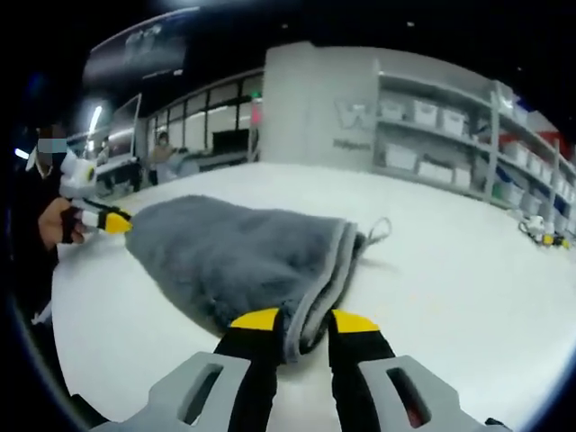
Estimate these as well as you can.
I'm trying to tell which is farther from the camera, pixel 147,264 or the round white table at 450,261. the round white table at 450,261
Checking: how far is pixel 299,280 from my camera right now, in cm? about 14.1 cm
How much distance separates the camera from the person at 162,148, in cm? about 238.8 cm
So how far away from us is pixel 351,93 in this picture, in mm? about 2315 mm
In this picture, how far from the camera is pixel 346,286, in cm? about 18.4 cm
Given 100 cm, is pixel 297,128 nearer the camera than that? no
